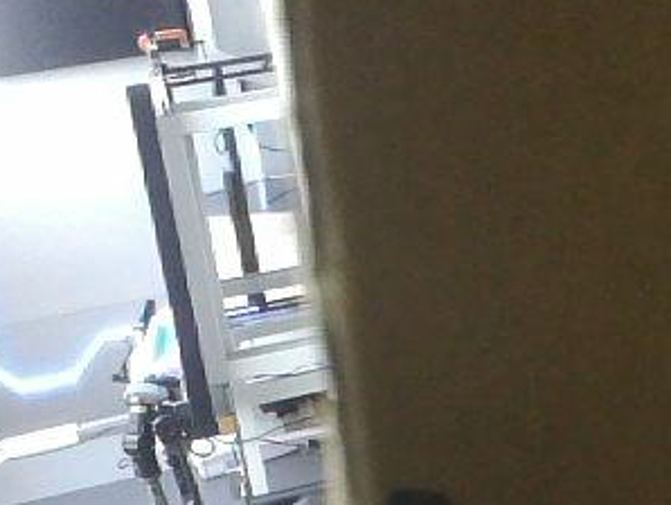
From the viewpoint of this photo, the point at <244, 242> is 3.63 metres away.
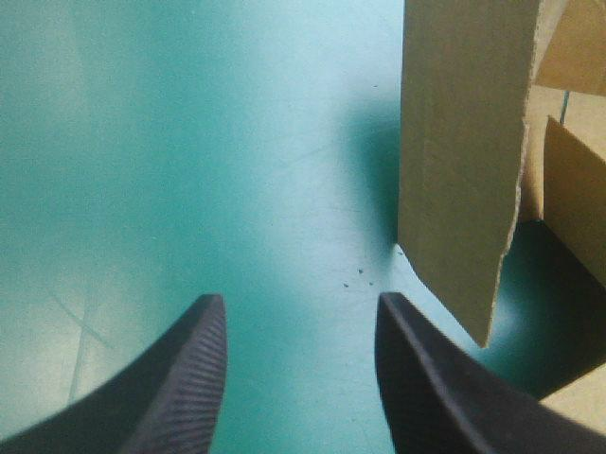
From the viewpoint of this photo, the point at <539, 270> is 0.31 metres away.
